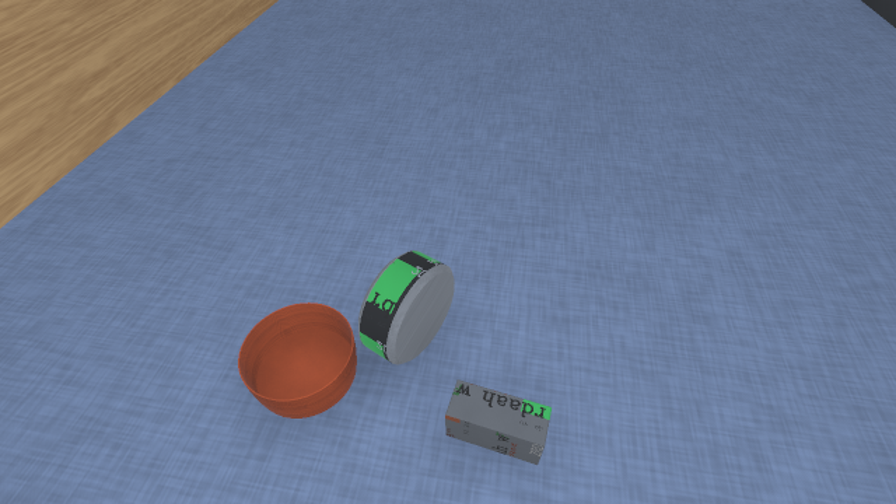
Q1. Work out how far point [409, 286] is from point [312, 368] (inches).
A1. 4.6

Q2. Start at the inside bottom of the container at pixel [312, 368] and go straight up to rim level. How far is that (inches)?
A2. 1.3

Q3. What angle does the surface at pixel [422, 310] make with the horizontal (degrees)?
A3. 90

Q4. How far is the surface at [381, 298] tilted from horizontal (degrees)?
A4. 35

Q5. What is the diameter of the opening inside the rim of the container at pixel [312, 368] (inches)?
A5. 3.2

